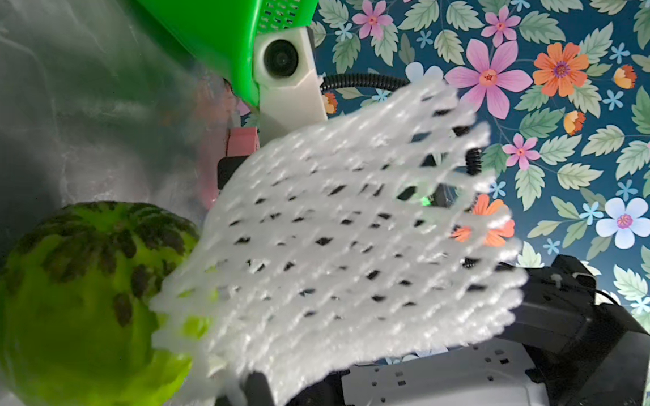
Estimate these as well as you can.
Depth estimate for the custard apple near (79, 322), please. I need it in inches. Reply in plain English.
The camera is separated from the custard apple near (79, 322) by 3.7 inches.
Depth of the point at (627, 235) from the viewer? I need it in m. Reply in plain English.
From the viewpoint of this photo, the point at (627, 235) is 0.838 meters away.
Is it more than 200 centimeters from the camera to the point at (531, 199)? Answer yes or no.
no
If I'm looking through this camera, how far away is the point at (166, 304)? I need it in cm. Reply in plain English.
Measured from the camera, the point at (166, 304) is 9.9 centimeters away.
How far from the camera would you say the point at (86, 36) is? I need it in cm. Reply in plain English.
The distance between the lens and the point at (86, 36) is 16.0 centimeters.
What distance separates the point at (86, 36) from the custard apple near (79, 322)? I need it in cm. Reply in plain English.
Between the point at (86, 36) and the custard apple near (79, 322), the distance is 13.3 centimeters.
